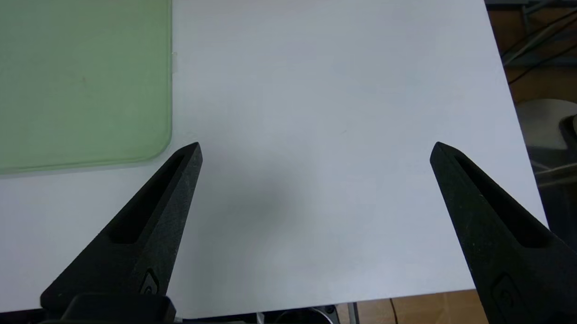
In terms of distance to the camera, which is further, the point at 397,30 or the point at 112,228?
the point at 397,30

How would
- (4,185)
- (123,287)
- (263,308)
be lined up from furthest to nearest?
(4,185) → (263,308) → (123,287)

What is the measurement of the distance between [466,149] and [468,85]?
0.268 ft

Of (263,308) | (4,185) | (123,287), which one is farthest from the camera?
(4,185)

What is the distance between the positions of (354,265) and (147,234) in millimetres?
275

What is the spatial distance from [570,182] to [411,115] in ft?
3.66

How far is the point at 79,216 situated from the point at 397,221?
0.34m

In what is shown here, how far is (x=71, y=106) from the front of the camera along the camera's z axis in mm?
350

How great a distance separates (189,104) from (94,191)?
14.2 cm

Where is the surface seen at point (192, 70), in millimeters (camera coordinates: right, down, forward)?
(-115, -110, 363)

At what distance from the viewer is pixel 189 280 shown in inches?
12.17

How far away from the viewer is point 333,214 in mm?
325

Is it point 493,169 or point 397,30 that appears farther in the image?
point 397,30

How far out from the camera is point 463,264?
31.3 centimetres

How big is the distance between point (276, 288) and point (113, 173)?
0.715ft

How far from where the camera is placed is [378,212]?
1.067 feet

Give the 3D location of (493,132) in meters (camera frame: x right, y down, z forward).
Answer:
(0.237, -0.034, 0.347)

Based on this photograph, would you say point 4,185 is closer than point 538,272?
No

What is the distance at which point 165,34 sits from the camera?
14.64 inches

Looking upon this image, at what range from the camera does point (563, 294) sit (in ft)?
0.20

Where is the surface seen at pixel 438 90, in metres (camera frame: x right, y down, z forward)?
(0.178, -0.085, 0.358)

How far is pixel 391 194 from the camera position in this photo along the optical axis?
1.082 ft

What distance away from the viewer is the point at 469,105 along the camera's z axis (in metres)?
0.35
